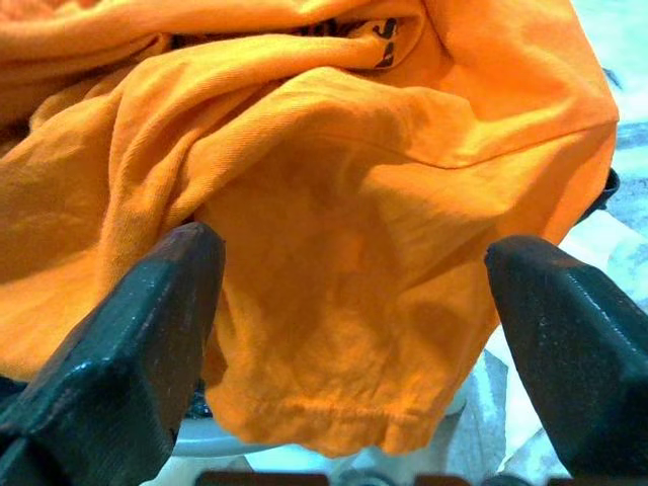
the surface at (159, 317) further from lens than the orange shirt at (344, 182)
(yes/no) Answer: no
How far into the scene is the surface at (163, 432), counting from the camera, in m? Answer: about 0.068 meters
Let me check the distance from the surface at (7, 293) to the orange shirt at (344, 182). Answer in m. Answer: about 0.113 meters
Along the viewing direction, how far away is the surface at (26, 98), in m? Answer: about 0.141 meters
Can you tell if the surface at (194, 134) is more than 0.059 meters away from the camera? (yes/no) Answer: yes
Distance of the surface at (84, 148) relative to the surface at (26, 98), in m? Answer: about 0.043 meters
